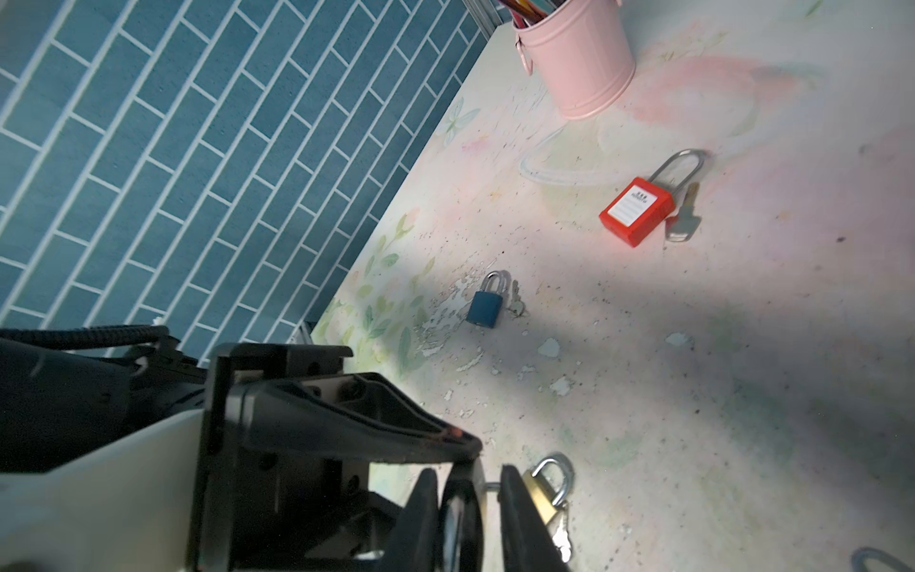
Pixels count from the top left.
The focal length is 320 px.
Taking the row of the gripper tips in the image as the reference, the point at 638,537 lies below it.
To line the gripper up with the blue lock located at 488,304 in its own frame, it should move 2.9 cm to the right and 7.7 cm down.
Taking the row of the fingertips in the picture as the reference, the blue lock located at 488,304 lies above it.
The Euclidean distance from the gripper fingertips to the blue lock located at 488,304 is 26.4 cm.
